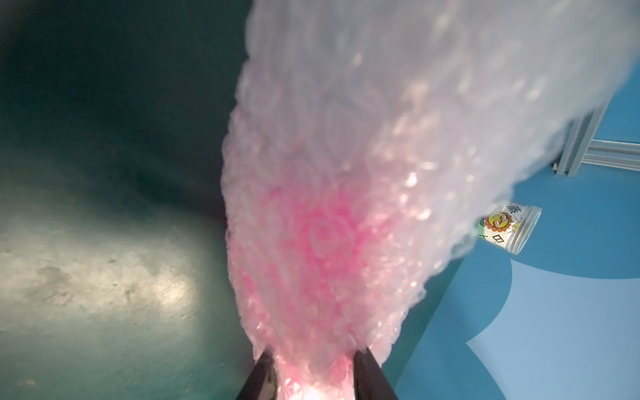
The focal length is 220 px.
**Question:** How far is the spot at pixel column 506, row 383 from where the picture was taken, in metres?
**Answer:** It's about 0.401 m away.

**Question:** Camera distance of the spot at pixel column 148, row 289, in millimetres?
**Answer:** Estimated at 109 mm.

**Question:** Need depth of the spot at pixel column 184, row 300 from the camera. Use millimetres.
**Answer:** About 123 mm from the camera.

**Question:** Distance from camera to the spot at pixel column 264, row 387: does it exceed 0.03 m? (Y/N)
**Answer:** Y.

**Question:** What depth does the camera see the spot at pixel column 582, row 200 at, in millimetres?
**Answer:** 444 mm, roughly.

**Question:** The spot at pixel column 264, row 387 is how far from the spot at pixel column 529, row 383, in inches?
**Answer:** About 21.9 in, straight-line.

